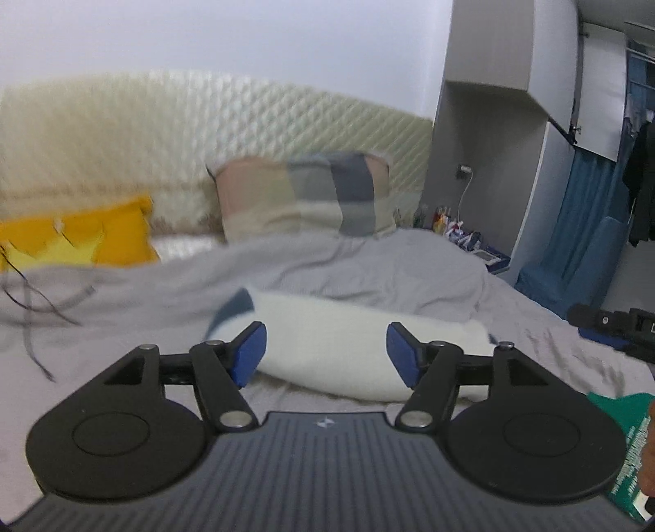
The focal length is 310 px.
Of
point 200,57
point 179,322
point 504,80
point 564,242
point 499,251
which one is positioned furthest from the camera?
point 564,242

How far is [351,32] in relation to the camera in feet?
3.35

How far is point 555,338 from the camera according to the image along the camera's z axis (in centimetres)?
56.0

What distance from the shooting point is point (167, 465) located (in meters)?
0.04

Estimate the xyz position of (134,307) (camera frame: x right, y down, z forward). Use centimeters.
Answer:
(-37.4, 9.3, 49.7)

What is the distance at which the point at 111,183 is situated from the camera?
73.4cm

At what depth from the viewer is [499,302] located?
0.76 metres

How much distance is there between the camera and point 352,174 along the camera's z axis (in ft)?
3.49

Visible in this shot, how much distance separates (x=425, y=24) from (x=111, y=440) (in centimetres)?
176.2

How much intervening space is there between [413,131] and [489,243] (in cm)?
73.9

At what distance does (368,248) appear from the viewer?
0.91 m

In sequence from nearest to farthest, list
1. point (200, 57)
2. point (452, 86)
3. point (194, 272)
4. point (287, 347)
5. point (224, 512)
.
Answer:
1. point (224, 512)
2. point (287, 347)
3. point (194, 272)
4. point (200, 57)
5. point (452, 86)

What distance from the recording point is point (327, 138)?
1.07 metres

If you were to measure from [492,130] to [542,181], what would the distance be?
0.39 meters

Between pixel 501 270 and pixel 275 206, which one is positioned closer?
pixel 275 206

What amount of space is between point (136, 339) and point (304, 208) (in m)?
0.63

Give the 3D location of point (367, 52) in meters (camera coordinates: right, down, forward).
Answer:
(0.160, -0.891, 1.098)

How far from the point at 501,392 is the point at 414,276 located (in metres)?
0.78

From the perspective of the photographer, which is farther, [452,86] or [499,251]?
[499,251]

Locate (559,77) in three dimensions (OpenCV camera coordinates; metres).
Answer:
(1.195, -0.943, 1.038)

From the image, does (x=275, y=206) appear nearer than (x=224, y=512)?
No

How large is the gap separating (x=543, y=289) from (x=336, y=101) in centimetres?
145.5

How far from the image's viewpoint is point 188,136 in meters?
0.82
